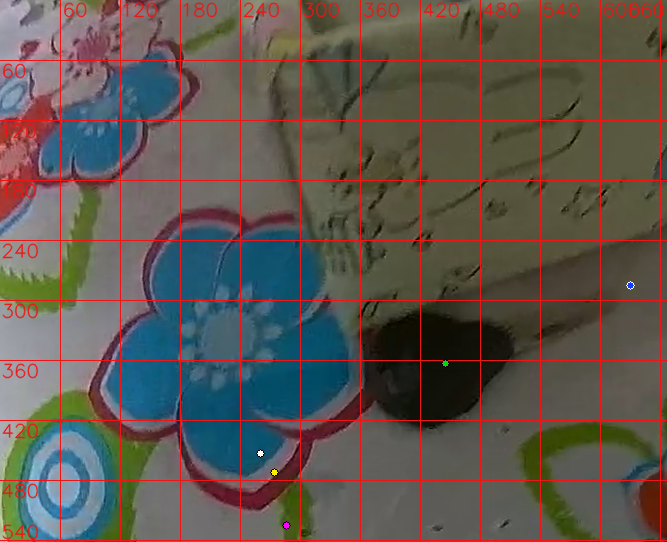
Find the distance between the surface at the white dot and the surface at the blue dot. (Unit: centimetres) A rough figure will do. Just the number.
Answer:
12
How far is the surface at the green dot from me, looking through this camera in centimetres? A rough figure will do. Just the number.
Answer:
16
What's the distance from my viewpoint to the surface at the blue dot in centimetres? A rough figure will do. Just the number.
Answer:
17
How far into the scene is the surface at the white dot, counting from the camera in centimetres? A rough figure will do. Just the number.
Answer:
16
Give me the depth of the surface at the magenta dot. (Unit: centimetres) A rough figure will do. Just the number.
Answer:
15
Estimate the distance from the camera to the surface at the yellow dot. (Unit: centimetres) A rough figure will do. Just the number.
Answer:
16
